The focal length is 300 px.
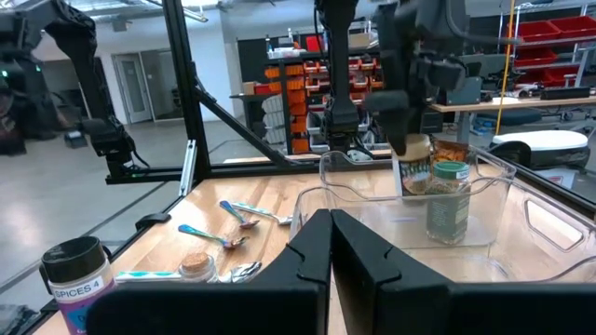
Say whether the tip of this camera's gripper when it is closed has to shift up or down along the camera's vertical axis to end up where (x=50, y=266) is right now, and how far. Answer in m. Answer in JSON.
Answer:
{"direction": "down", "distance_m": 0.067}

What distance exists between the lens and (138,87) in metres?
4.85

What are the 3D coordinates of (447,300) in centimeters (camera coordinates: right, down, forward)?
(1.8, 1.6, 3.6)

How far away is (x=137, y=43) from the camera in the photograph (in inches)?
183.91

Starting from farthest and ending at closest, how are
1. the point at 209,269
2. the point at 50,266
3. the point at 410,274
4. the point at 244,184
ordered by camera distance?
1. the point at 244,184
2. the point at 209,269
3. the point at 50,266
4. the point at 410,274

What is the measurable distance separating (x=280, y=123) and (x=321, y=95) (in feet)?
1.61

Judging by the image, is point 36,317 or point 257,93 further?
point 257,93

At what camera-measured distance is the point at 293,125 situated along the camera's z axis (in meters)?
2.75

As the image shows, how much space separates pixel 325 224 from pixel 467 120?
2688 millimetres

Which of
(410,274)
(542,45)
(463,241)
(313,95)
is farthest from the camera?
(542,45)

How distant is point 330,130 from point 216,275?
1.532ft

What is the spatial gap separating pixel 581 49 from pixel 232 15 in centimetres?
450.1

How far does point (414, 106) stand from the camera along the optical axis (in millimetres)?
451

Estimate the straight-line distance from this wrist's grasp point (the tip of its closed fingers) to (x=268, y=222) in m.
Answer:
0.43

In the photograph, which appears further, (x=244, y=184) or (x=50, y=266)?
(x=244, y=184)

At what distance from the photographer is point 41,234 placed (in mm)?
2342

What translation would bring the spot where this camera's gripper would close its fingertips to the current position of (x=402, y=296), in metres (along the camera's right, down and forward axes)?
(0.006, 0.002, -0.061)

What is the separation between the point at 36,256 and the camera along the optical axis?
6.711ft

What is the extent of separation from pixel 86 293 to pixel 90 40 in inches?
25.96

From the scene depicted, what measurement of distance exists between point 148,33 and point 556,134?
5.16 meters

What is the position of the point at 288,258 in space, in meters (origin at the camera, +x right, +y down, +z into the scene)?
(-0.003, 0.020, 0.068)

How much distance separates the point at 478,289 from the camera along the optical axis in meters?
0.03

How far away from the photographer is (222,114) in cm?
74.2

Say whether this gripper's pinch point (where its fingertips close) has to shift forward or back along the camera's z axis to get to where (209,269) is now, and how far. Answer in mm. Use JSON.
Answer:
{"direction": "forward", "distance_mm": 230}

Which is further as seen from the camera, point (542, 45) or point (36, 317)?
point (542, 45)

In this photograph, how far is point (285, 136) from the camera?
110.11 inches

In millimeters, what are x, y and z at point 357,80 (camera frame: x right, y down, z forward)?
(423, -655, 2220)
